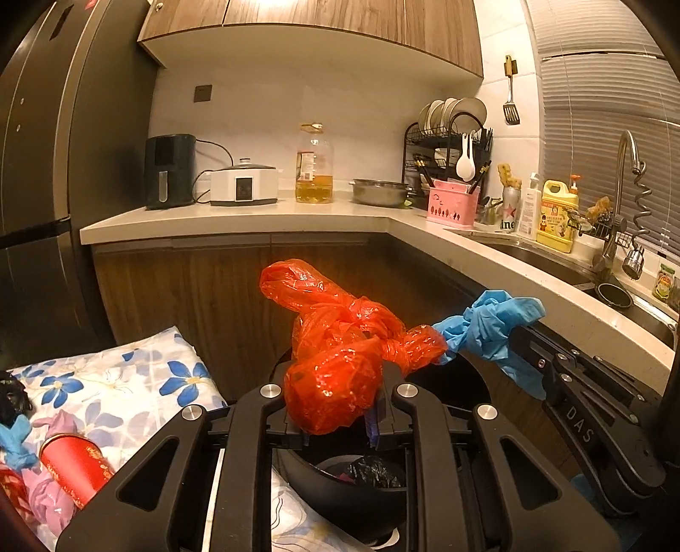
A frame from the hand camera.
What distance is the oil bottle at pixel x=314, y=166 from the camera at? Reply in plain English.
Depth: 0.969 m.
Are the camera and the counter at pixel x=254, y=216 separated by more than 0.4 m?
Yes.
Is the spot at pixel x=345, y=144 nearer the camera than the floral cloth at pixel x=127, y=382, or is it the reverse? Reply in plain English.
The floral cloth at pixel x=127, y=382 is closest.
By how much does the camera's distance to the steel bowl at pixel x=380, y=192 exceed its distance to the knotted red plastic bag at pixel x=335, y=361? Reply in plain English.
Depth difference is 0.983 m.
